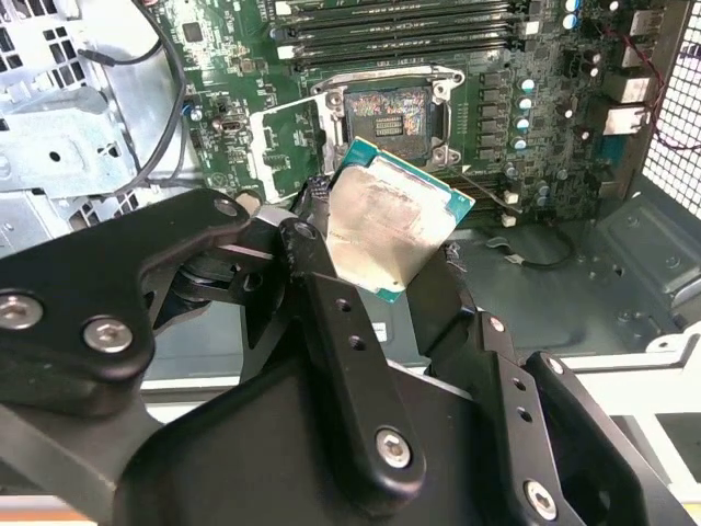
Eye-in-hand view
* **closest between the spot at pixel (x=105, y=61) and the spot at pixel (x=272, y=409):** The spot at pixel (x=272, y=409).
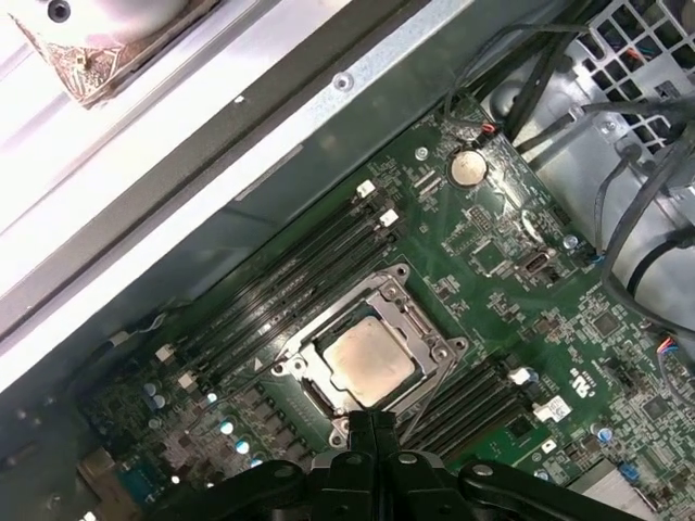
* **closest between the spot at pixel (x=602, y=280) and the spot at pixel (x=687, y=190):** The spot at pixel (x=687, y=190).
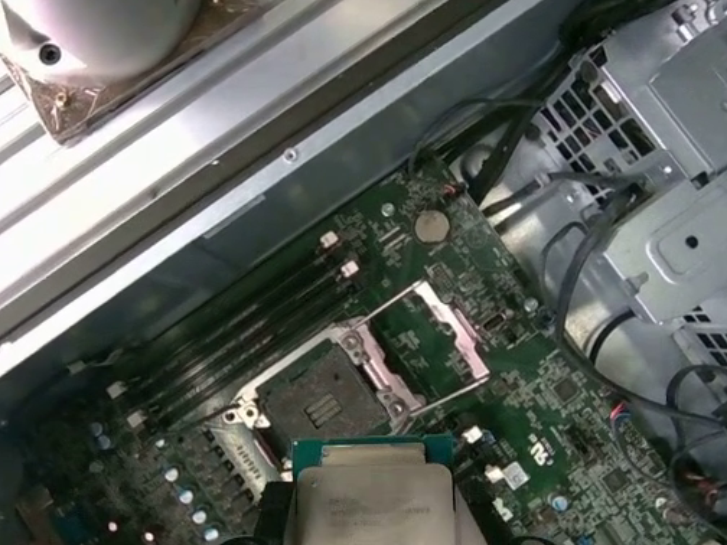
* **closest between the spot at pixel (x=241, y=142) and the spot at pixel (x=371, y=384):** The spot at pixel (x=241, y=142).
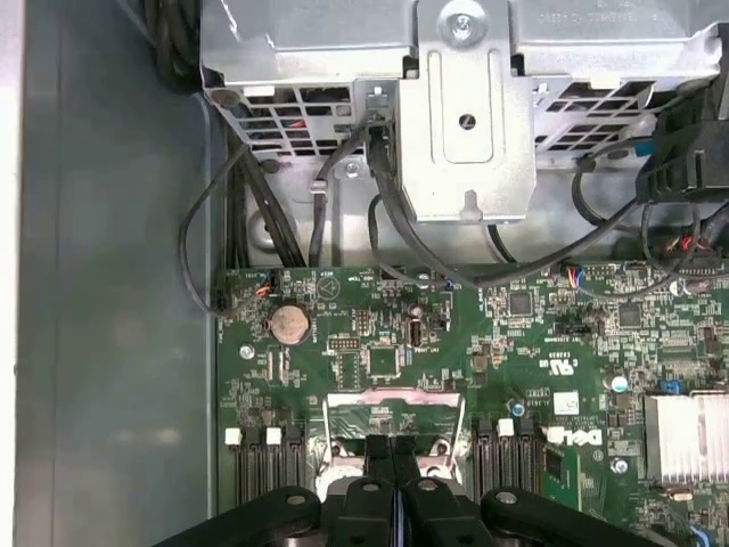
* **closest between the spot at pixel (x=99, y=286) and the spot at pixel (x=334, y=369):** The spot at pixel (x=99, y=286).
